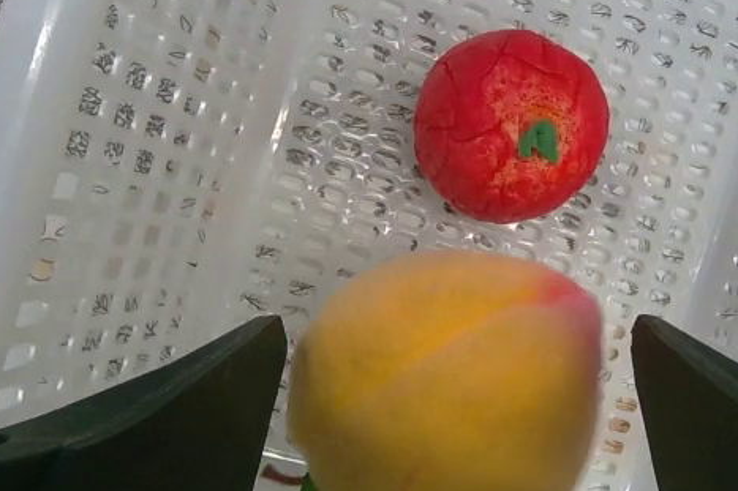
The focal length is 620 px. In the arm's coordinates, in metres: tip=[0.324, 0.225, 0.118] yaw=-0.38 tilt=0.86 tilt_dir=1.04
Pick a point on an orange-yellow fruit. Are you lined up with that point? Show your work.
Orange-yellow fruit: at (446, 404)
Where the gripper would land if it went straight down: (456, 331)
Offset right in the picture ~ -0.005 m
Offset up in the picture ~ -0.013 m
Picture right, in the arm's axes = (cos(yaw), sin(yaw)) = (cos(-0.38), sin(-0.38)) = (0.929, -0.371)
Picture up, in the arm's axes = (-sin(yaw), cos(yaw)) = (0.371, 0.929)
Move = offset right * picture right + offset up * picture up = -0.005 * (0.929, -0.371) + (-0.013) * (0.371, 0.929) = (-0.009, -0.010) m
New position = tip + move = (0.324, 0.225) + (-0.009, -0.010) = (0.315, 0.215) m
Distance to move = sqrt((-0.009)**2 + (-0.010)**2) = 0.013 m
Lined up (within 0.02 m)? 0.013 < 0.02, so yes
